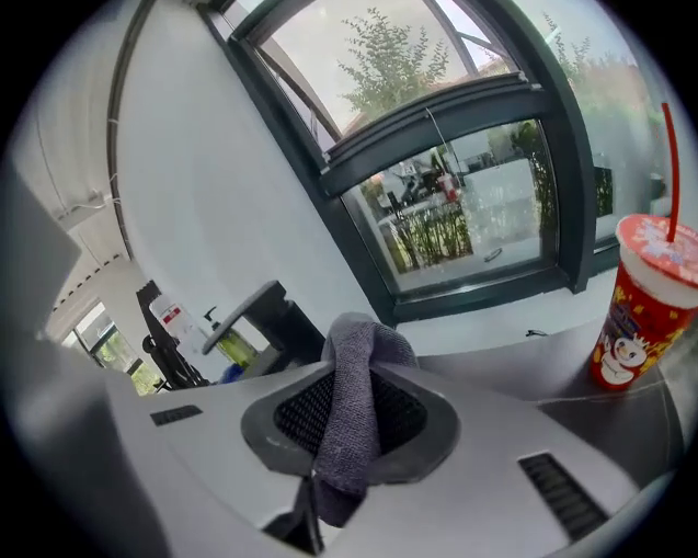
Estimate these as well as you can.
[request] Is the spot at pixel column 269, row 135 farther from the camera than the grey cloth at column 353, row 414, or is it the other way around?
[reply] the spot at pixel column 269, row 135
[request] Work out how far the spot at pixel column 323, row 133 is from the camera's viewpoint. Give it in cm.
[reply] 42.4 cm
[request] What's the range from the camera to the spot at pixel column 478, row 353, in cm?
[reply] 15.0 cm
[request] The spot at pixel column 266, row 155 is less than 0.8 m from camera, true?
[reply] yes
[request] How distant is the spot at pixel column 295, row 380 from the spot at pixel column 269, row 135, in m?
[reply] 0.592 m
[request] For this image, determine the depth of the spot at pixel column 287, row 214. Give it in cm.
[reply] 39.3 cm
